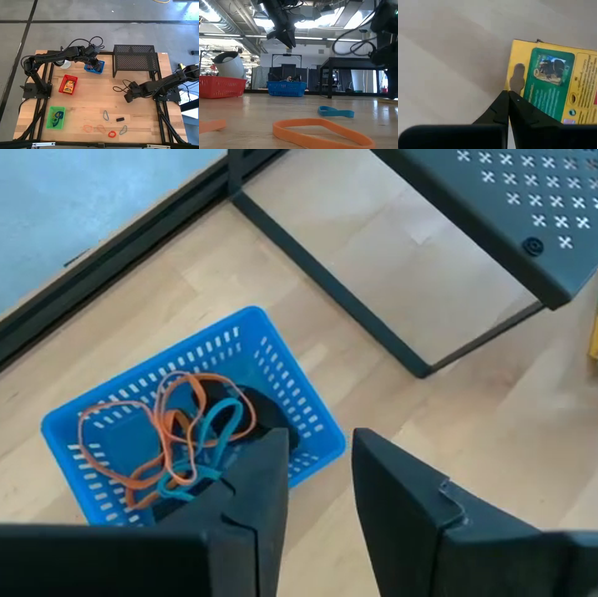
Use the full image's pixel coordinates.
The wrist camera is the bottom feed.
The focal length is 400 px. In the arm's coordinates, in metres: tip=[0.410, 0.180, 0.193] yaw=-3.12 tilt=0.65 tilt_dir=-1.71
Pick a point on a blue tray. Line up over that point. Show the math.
Blue tray: pixel (196, 441)
Going straight down, the gripper lands at: (264, 480)
Error right in the image ≈ -0.048 m
Error up in the image ≈ 0.024 m
Image right, in the arm's axes = (cos(yaw), sin(yaw)) = (cos(-3.12), sin(-3.12)) = (-1.000, -0.022)
Image up, in the arm's axes = (-sin(yaw), cos(yaw)) = (0.022, -1.000)
Move = error right × image right + error up × image up = -0.048 × (-1.000, -0.022) + 0.024 × (0.022, -1.000) = (0.049, -0.023) m
Goal = tip + move = (0.410, 0.180) + (0.049, -0.023) = (0.459, 0.157) m
Length of the move = √(0.049² + (-0.023)²) = 0.054 m
Lined up before moving (within 0.02 m)? 0.054 ≥ 0.02, so no
